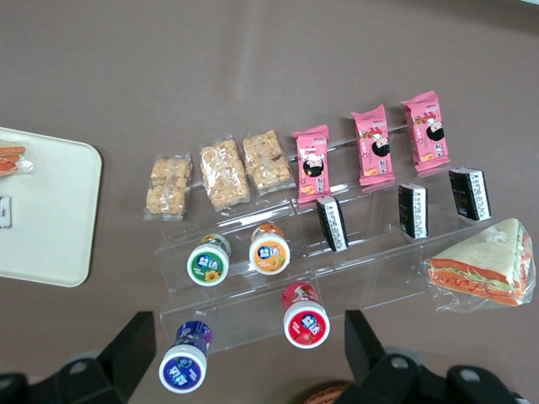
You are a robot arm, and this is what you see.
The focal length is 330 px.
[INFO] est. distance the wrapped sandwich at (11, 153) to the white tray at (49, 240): 161 millimetres
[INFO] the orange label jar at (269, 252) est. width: 53 millimetres
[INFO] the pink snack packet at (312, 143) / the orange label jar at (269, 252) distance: 192 millimetres
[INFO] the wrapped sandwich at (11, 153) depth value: 544 millimetres
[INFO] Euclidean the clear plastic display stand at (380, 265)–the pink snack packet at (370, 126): 246 millimetres
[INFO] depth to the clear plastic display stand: 581 millimetres
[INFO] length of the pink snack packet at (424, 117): 121 millimetres
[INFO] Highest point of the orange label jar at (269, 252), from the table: 165 millimetres
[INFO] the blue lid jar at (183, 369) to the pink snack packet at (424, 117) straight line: 504 millimetres
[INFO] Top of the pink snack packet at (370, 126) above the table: 66 millimetres
